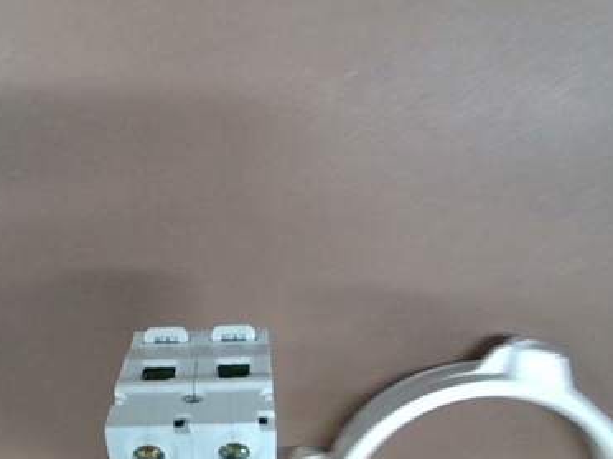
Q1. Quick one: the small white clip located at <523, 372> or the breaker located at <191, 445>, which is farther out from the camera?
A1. The small white clip, I'd say.

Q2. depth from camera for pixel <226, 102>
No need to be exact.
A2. 23 cm.

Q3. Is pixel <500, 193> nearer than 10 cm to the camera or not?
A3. No.

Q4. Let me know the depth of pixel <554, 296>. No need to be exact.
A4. Estimated at 25 cm.

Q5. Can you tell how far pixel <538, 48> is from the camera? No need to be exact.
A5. Somewhere near 23 cm.

